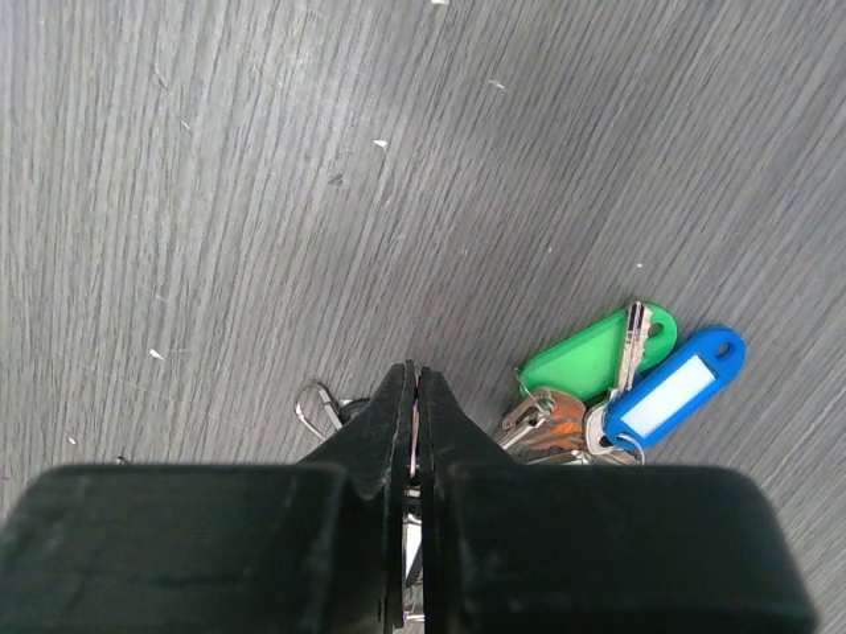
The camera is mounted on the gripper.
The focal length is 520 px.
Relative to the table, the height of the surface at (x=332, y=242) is 0 millimetres.
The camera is 138 millimetres above the table.
